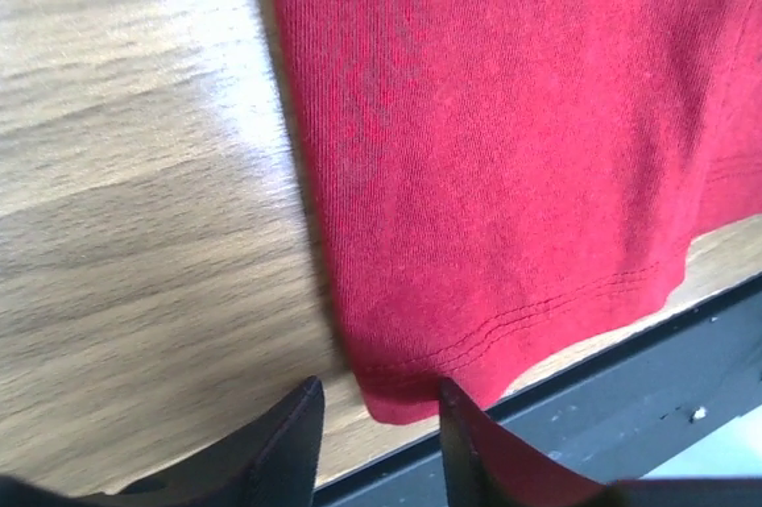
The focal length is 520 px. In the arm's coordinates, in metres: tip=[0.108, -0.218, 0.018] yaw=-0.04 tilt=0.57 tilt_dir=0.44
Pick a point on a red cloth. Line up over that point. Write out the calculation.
Red cloth: pixel (520, 161)
Spot straight below the gripper: (372, 381)
Error right in the picture ~ 0.046 m
Error up in the picture ~ 0.058 m
Picture right, in the arm's axes = (cos(yaw), sin(yaw)) = (cos(-0.04), sin(-0.04)) = (0.999, -0.040)
Picture up, in the arm's axes = (-sin(yaw), cos(yaw)) = (0.040, 0.999)
Move = error right * picture right + error up * picture up = 0.046 * (0.999, -0.040) + 0.058 * (0.040, 0.999) = (0.048, 0.056) m
New position = tip + move = (0.108, -0.218) + (0.048, 0.056) = (0.156, -0.162) m
Length of the move = sqrt(0.048**2 + 0.056**2) = 0.074 m
Lined up to begin with (within 0.02 m)? 0.074 >= 0.02, so no
